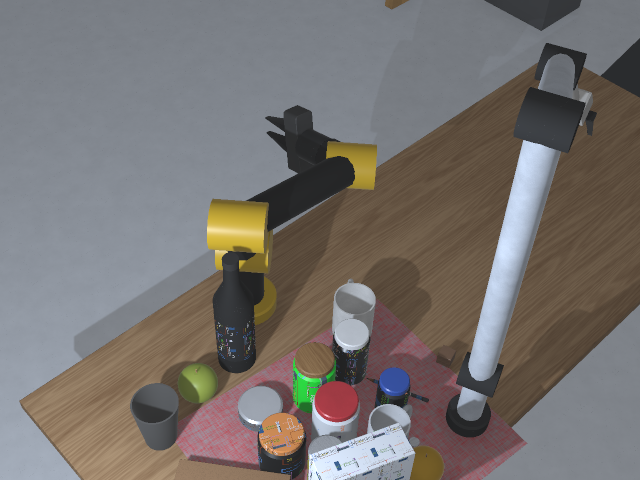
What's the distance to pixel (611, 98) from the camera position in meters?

2.37

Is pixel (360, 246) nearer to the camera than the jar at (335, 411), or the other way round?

jar at (335, 411)

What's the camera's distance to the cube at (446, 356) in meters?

1.74

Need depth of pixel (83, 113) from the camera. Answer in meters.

3.28

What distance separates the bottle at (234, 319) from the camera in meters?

1.60

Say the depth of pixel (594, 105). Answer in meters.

2.34

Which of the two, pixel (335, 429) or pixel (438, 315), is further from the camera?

pixel (438, 315)

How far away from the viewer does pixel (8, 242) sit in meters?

2.84

